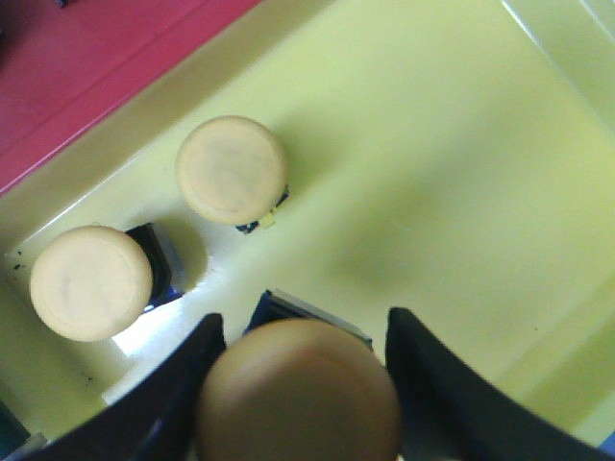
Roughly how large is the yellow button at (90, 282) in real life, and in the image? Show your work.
Real size ≈ 3.7 cm
Edges: (50, 242), (131, 323)
Size in pixels = √((131 − 50)² + (323 − 242)²) = 115 px
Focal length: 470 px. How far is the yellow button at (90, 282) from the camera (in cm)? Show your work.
Depth = focal length × real size ÷ size in pixels = 470 × 3.7 ÷ 115 = 15.1 cm
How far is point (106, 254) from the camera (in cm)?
15.8
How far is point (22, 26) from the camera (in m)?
0.233
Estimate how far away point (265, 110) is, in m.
0.239
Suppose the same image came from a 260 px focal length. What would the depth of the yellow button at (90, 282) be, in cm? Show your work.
Depth = focal length × real size ÷ size in pixels = 260 × 3.7 ÷ 115 = 8.4 cm
